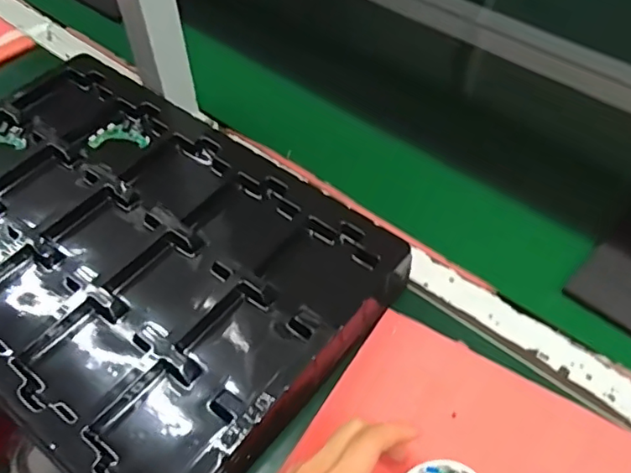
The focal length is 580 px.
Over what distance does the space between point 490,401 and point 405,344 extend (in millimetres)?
80

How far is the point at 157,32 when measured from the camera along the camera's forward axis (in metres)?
0.581

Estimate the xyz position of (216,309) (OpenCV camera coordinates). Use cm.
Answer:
(-8.1, 6.0, 46.8)

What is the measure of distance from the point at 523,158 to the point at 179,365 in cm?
110.8

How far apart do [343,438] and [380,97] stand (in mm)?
1119

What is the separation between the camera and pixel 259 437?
1.357 ft

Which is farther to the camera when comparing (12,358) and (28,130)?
(28,130)

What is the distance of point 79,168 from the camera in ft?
1.913

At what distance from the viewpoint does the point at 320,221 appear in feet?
1.689

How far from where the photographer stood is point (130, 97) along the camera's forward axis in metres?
0.643

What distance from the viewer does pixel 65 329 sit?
461 millimetres

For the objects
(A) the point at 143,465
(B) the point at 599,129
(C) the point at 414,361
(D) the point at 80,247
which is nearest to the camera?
(A) the point at 143,465

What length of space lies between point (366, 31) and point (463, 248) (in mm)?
544

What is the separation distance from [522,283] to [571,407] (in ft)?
3.039

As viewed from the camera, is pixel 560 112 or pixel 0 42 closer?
pixel 0 42

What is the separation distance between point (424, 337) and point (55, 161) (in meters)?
0.399

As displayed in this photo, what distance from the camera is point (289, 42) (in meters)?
1.304

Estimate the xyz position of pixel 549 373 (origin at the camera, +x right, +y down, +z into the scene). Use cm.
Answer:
(19.1, 11.3, 47.4)

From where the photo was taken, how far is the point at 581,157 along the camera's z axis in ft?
4.201

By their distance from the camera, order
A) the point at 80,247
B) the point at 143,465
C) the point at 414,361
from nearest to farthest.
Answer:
the point at 143,465
the point at 414,361
the point at 80,247

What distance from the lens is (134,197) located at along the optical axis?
55.3 centimetres

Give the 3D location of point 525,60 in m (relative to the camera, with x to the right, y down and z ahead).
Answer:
(0.433, -0.360, 1.238)
